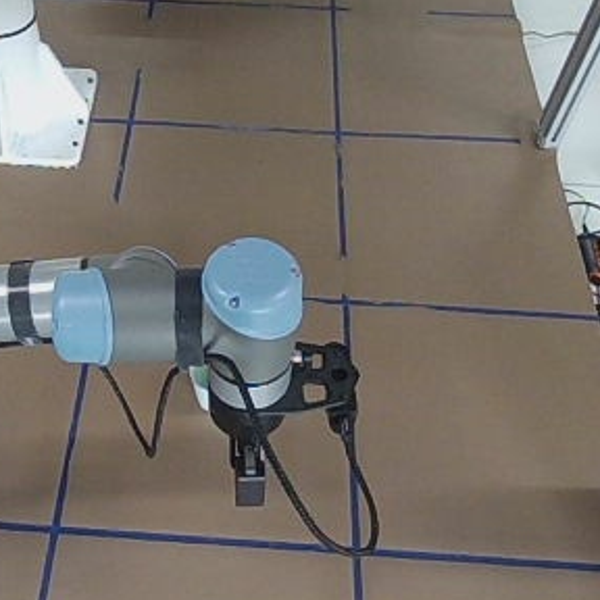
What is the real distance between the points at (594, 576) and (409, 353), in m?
0.387
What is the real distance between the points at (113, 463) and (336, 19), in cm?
112.3
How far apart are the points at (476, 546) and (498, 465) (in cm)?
12.9
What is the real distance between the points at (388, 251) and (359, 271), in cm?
7.1
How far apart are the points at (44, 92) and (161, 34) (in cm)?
35.5
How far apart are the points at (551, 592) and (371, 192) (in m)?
0.713
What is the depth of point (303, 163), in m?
1.417
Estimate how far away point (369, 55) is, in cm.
160.3
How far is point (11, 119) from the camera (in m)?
1.390
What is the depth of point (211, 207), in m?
1.354
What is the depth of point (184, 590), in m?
0.977
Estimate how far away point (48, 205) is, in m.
1.357
